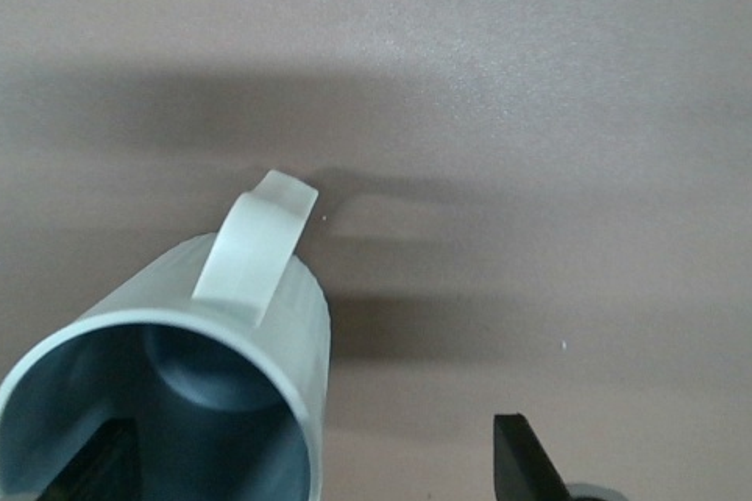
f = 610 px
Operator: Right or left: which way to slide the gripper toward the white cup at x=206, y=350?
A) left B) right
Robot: A
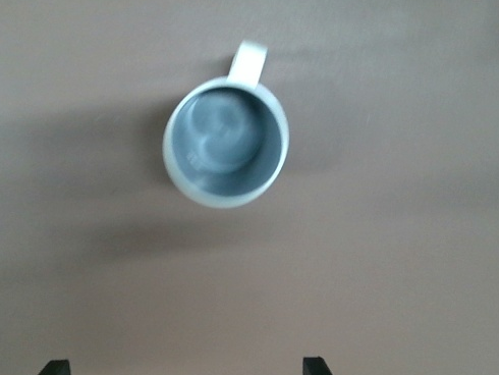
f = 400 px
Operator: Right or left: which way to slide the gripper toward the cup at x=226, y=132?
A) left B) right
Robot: B
